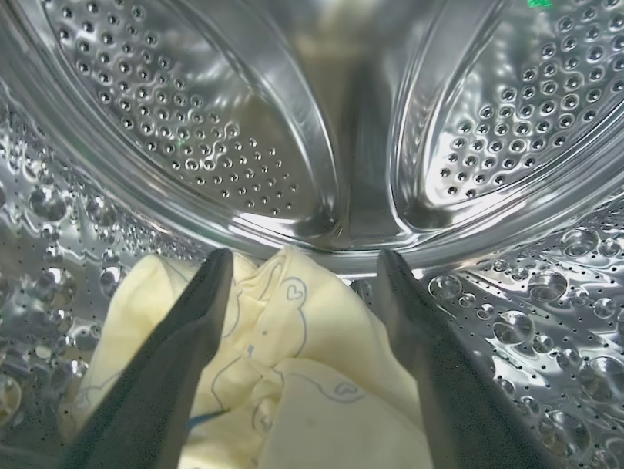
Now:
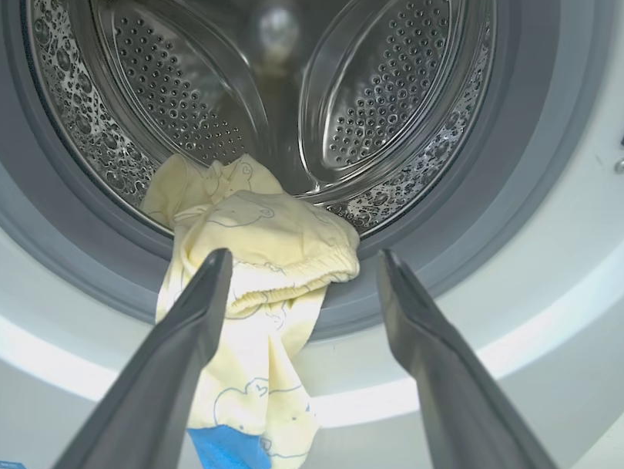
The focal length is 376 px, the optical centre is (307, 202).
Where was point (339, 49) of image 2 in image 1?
out of view
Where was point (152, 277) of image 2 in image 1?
out of view
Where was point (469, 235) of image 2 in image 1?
out of view
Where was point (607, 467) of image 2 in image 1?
out of view
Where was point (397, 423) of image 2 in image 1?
out of view
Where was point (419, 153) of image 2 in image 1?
[621, 196]
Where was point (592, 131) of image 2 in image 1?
out of view
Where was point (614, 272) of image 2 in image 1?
out of view
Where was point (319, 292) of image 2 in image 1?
out of view
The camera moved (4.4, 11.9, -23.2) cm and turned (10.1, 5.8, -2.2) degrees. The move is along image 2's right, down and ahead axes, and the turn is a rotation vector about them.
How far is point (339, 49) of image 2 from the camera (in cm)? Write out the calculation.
In image 1: out of view, so can't triangulate
Depth by eye ≈ 49.3 cm
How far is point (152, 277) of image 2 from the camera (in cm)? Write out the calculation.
In image 1: out of view, so can't triangulate
Depth by eye ≈ 26.1 cm
